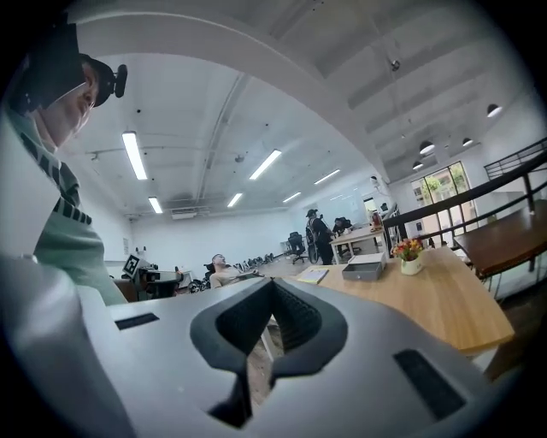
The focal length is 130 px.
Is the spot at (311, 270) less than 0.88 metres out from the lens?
Nope.
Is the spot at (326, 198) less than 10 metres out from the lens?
Yep.
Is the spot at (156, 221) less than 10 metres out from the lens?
Yep.
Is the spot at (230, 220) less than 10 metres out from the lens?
Yep.
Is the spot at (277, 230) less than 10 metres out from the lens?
Yep.
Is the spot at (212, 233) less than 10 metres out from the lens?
Yep.
